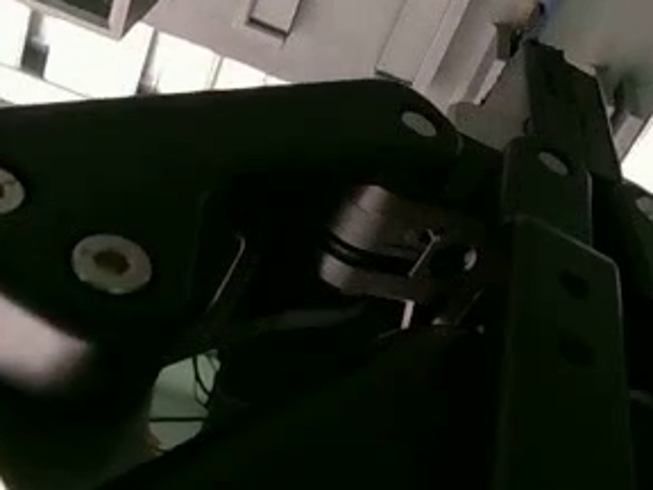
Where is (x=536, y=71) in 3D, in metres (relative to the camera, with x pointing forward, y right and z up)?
(0.147, 0.035, 0.029)

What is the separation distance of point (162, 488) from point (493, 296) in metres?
0.040

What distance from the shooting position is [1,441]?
75mm

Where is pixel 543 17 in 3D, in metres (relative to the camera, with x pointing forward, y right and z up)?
(0.262, 0.065, 0.069)

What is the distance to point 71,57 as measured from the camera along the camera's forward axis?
326 millimetres

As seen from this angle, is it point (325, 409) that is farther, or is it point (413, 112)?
point (413, 112)

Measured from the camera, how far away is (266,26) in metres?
0.286

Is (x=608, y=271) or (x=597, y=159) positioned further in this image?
(x=597, y=159)

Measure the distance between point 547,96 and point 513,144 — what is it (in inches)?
1.03

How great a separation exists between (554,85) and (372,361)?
0.258 feet

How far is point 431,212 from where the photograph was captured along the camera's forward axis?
0.358ft

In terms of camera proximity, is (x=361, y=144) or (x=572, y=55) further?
(x=572, y=55)

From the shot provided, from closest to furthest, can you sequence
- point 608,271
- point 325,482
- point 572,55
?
1. point 325,482
2. point 608,271
3. point 572,55

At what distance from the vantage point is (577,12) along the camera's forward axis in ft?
0.893

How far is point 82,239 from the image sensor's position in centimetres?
7.9

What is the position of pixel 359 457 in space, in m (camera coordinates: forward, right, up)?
(0.074, 0.003, -0.017)

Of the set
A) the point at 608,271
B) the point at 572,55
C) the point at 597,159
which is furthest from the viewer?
the point at 572,55

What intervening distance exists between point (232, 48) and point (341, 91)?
200 millimetres

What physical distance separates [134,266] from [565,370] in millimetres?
38

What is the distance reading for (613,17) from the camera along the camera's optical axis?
10.66 inches

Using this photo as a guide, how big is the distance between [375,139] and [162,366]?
41 mm

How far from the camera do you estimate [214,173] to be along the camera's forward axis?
92 millimetres

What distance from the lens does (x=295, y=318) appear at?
10.6 cm
